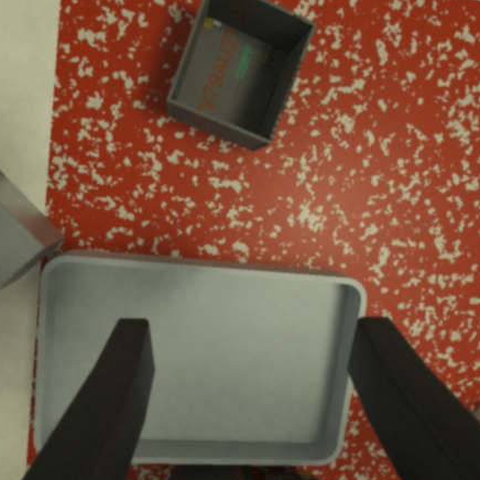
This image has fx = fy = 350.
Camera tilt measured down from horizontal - 76 deg
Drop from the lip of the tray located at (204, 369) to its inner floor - 18 mm
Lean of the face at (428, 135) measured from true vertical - 90 deg
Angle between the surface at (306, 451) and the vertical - 0 deg
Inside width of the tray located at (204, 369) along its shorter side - 127 mm
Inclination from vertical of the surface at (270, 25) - 0 deg
